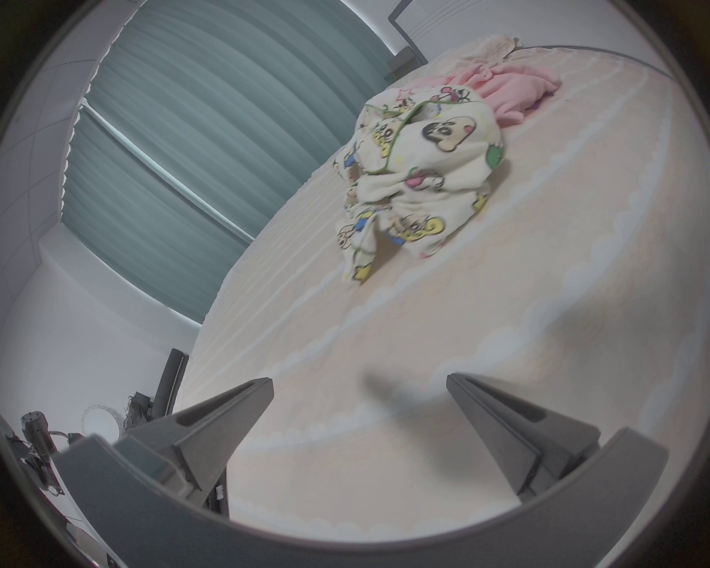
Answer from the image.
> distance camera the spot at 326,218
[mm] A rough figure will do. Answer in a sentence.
The image puts the spot at 326,218 at a depth of 357 mm.
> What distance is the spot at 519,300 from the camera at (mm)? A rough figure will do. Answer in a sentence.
The spot at 519,300 has a depth from the camera of 84 mm.
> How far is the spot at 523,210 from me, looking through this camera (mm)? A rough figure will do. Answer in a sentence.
The distance between the lens and the spot at 523,210 is 103 mm.
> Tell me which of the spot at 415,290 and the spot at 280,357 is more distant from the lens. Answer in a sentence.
Between the spot at 280,357 and the spot at 415,290, the one that lies farther from the camera is the spot at 280,357.
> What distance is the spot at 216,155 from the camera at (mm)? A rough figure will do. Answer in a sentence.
The z-distance from the camera to the spot at 216,155 is 1048 mm.
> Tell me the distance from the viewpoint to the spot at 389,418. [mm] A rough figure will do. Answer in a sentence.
The distance from the camera to the spot at 389,418 is 100 mm.
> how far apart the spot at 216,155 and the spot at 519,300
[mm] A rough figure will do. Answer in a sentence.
The distance of the spot at 216,155 from the spot at 519,300 is about 1749 mm.
